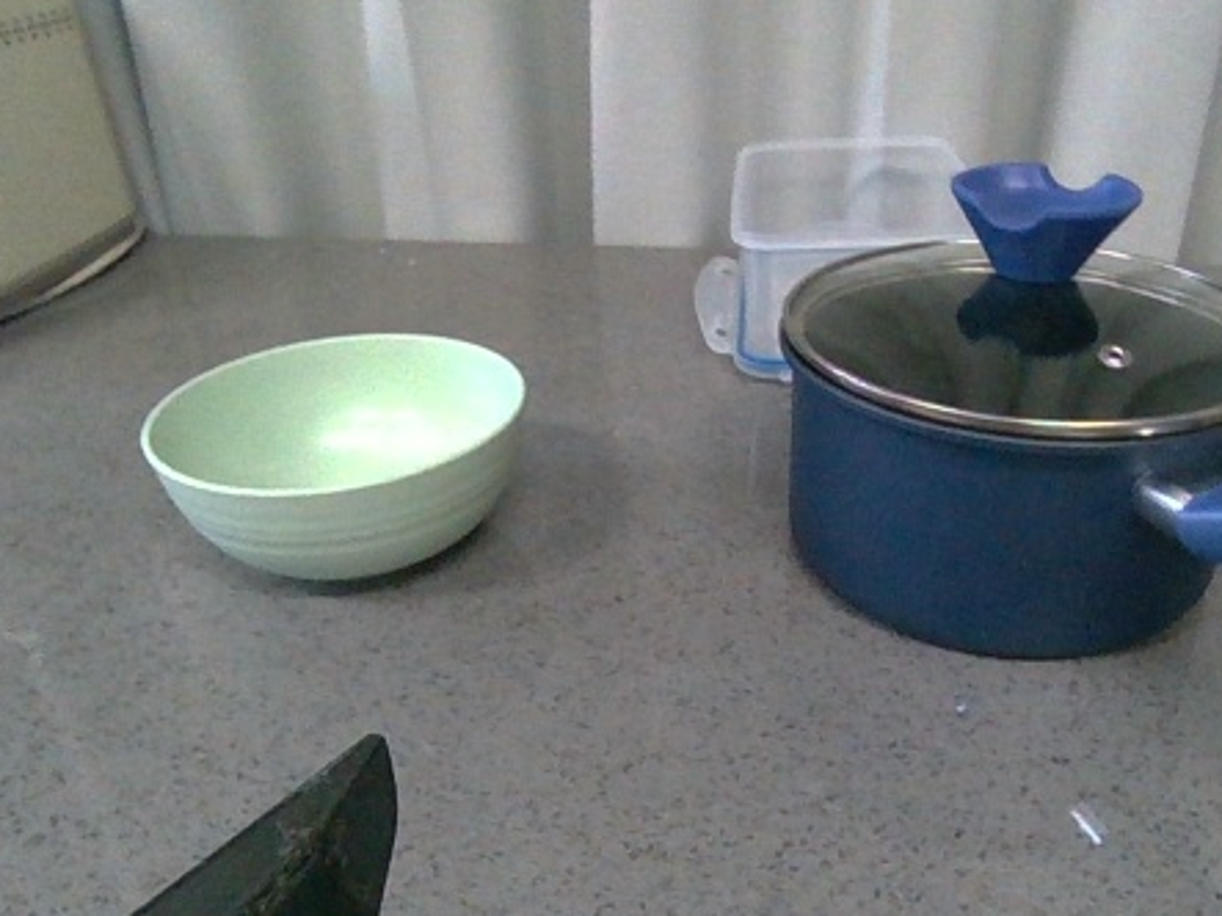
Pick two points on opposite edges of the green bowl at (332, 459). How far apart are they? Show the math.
Actual size ≈ 12.4 cm
Edge pixels: (144, 456), (514, 456)
Size in the image = 514 - 144 = 370 px
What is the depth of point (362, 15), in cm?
68.5
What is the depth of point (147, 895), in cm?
28.1
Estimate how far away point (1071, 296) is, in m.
0.369
